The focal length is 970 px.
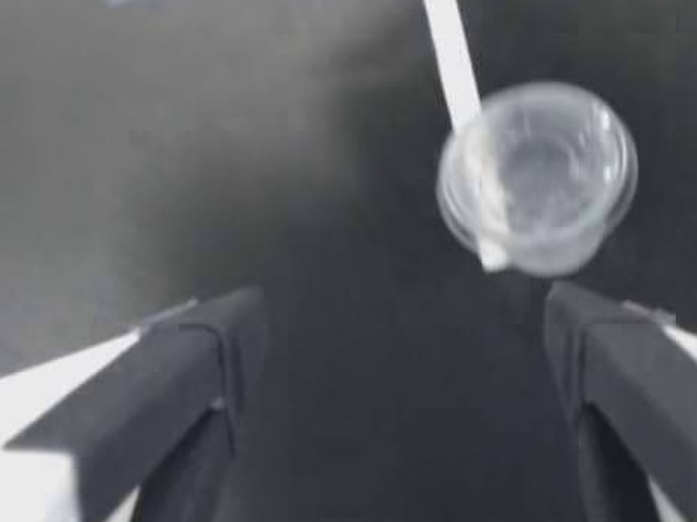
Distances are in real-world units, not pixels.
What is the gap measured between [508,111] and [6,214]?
0.163 metres

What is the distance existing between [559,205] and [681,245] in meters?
0.032

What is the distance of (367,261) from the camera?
26.3cm

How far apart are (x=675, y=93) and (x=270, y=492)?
5.87 inches

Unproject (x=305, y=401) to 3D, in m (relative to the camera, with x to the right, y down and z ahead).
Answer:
(-0.011, 0.037, 0.250)

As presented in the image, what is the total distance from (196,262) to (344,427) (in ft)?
0.230

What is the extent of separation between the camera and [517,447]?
22.7 cm

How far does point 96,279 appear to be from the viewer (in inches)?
11.41

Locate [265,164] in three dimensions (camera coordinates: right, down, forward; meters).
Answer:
(-0.024, -0.029, 0.288)

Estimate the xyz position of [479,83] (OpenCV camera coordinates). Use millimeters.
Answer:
(38, -51, 279)

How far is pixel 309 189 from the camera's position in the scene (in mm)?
279

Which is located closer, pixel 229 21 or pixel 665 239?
pixel 665 239

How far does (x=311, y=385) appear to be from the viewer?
0.252 meters

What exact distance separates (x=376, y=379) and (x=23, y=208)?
0.137 metres

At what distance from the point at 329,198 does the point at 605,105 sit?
8.0 cm

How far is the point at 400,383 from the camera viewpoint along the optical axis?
244 millimetres

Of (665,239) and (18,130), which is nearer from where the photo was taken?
(665,239)

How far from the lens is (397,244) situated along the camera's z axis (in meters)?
0.263

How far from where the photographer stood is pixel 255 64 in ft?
1.015

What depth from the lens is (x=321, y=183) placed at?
0.279m
